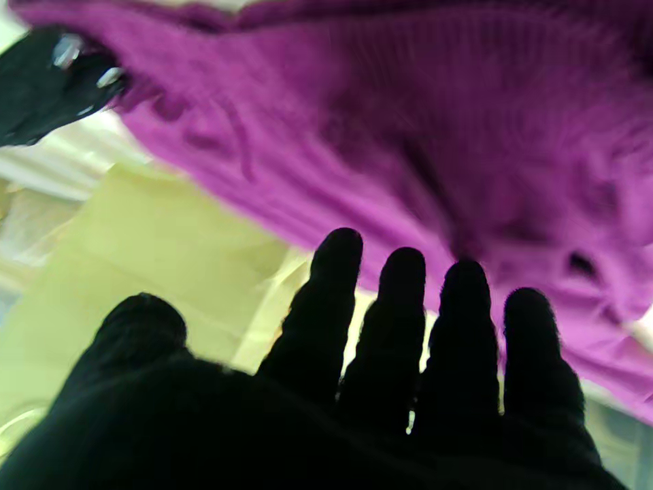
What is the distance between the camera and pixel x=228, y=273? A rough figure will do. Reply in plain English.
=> That's 15 inches.
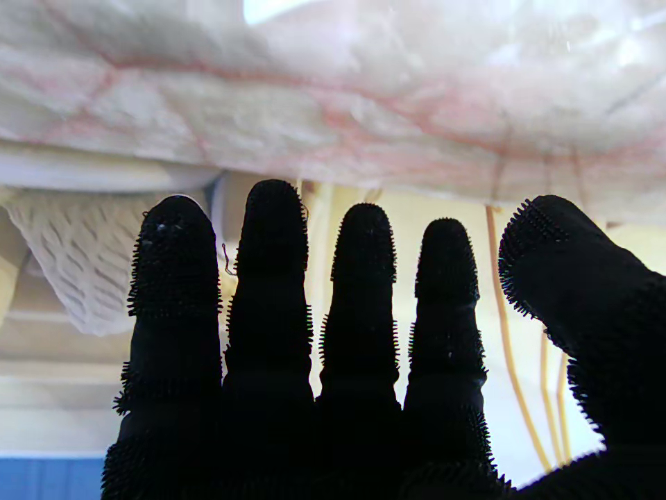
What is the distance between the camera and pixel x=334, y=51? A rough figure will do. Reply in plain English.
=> That's 9 inches.
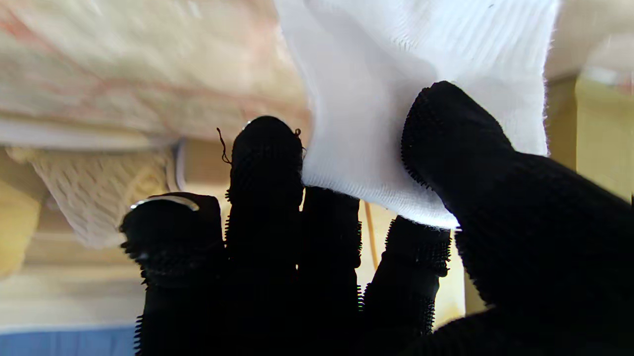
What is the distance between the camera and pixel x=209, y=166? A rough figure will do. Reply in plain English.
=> That's 20 inches.
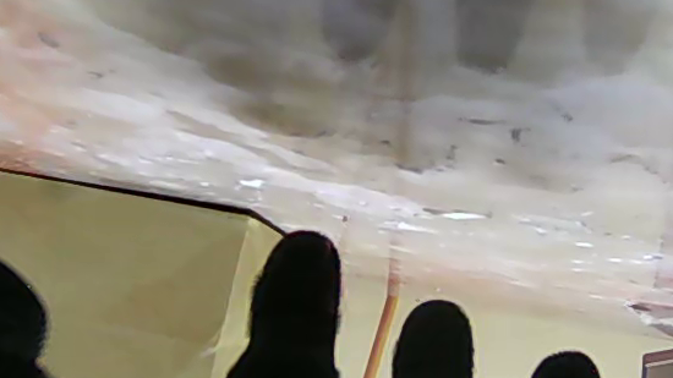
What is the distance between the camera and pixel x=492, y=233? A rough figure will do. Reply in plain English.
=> That's 10 inches.
